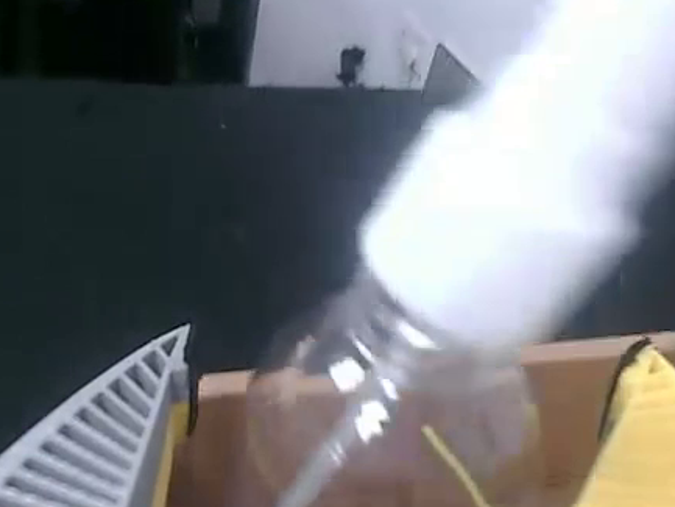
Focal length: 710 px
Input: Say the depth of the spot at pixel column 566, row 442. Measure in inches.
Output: 7.7in
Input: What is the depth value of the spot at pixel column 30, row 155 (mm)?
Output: 289mm
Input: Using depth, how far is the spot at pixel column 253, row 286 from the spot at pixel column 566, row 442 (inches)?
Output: 4.5in
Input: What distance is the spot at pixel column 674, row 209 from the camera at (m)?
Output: 0.364m
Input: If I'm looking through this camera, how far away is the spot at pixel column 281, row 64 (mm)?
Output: 1682mm
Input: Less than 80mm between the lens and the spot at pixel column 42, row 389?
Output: nope
